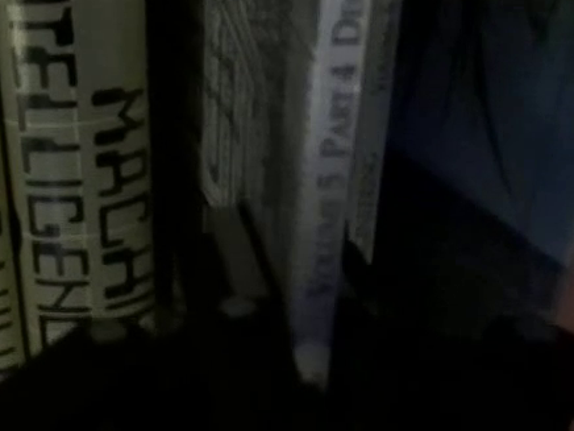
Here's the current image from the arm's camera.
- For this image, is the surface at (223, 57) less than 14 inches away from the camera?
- Yes.
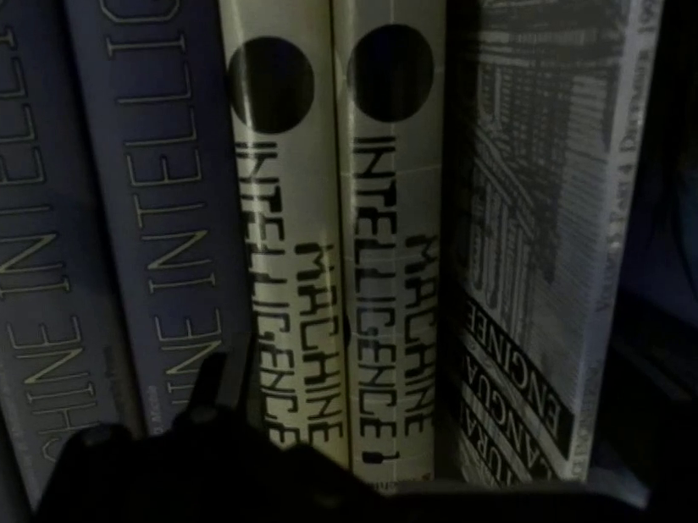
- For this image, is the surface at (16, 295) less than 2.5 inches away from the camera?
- No.
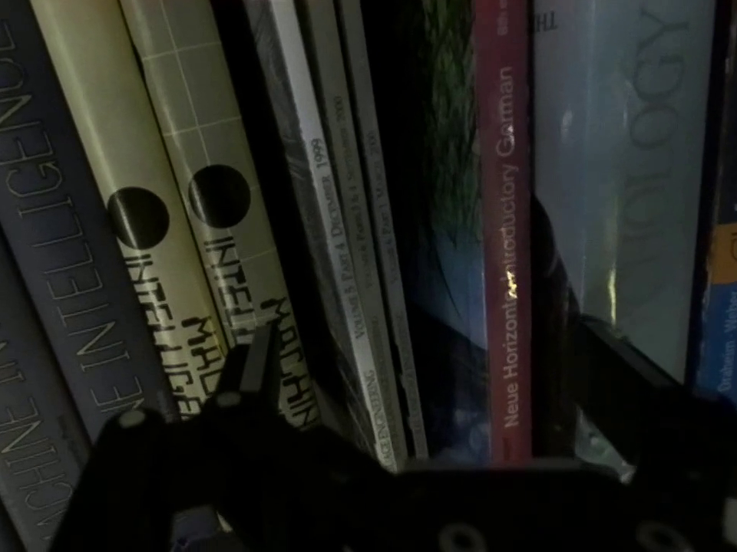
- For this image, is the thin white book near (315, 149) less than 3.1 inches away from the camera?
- No.
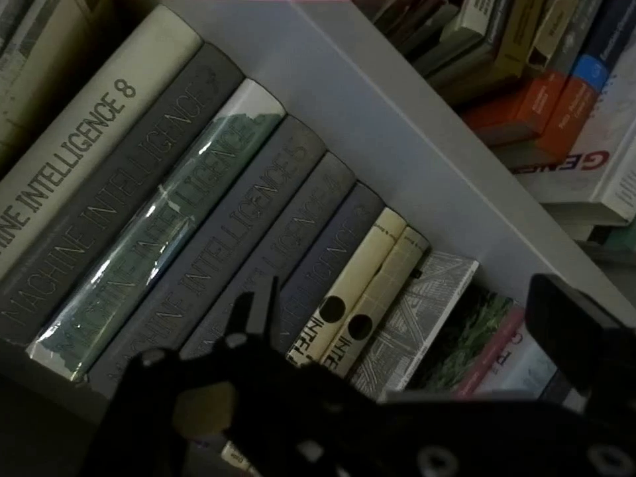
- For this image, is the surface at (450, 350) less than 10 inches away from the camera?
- No.
